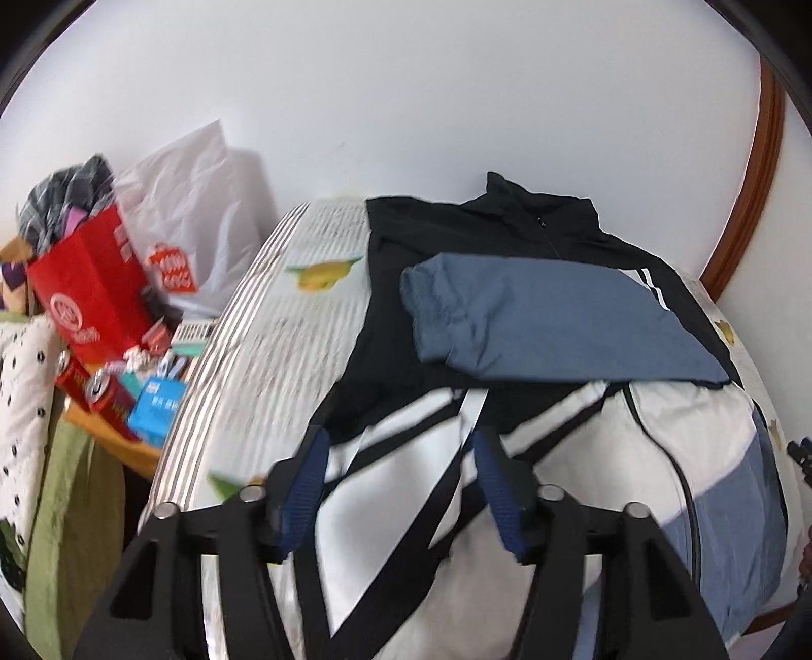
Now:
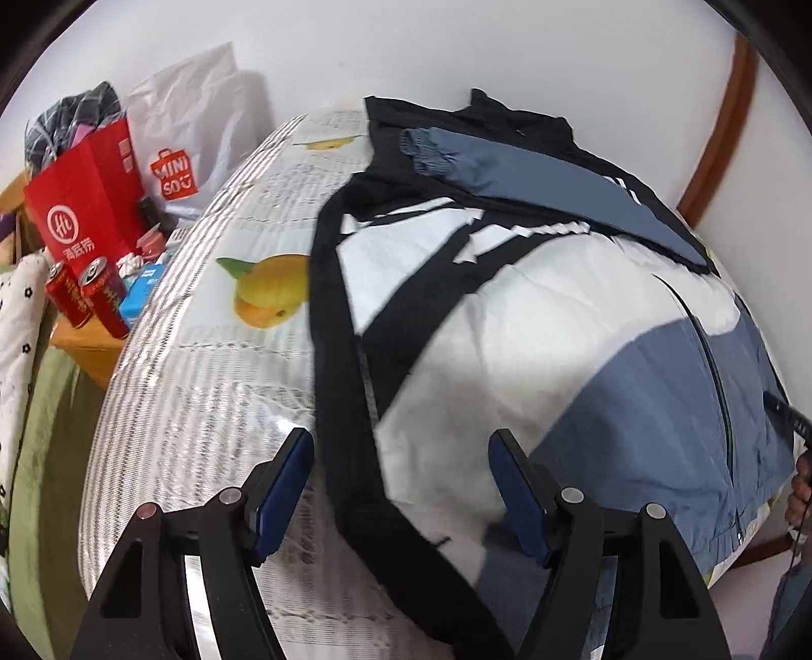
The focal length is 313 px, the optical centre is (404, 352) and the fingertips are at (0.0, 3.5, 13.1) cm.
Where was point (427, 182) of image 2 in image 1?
[423, 374]
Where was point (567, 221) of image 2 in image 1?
[580, 386]
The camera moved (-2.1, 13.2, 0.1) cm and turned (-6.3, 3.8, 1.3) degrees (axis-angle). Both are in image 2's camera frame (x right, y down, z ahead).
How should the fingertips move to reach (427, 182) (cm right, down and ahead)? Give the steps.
Match in image 1: (423, 374)
Lens distortion: too large to triangulate
Depth by eye ≈ 23.1 cm
Right of the camera ≈ 1.9 cm
Down from the camera ≈ -14.0 cm
From the fingertips = (right, down, depth) - fingertips = (1.9, -14.0, 23.1) - (0.0, 3.5, 13.1) = (1.9, -17.5, 10.0) cm
Would closing now pinch that exact spot? no
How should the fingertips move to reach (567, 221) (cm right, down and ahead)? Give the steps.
Match in image 1: (580, 386)
Lens distortion: too large to triangulate
Depth by eye ≈ 25.9 cm
Right of the camera ≈ 16.1 cm
Down from the camera ≈ -12.9 cm
From the fingertips = (right, down, depth) - fingertips = (16.1, -12.9, 25.9) - (0.0, 3.5, 13.1) = (16.1, -16.4, 12.8) cm
Would closing now pinch that exact spot? no
